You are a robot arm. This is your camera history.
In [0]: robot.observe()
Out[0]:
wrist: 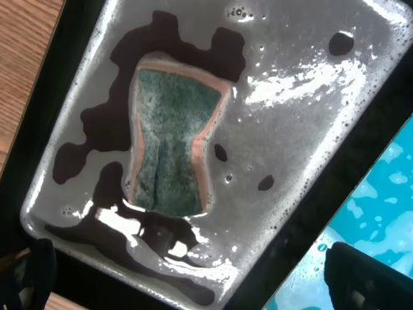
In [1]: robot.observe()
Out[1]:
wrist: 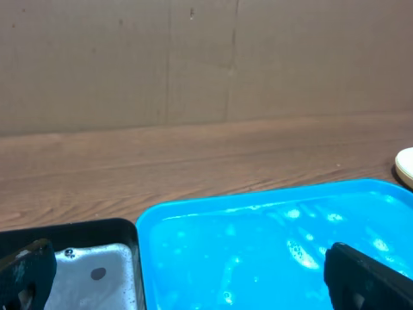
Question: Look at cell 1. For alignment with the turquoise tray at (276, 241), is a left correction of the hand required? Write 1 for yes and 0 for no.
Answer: 0

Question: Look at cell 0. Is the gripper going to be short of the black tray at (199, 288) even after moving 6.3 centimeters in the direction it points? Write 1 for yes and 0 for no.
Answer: 1

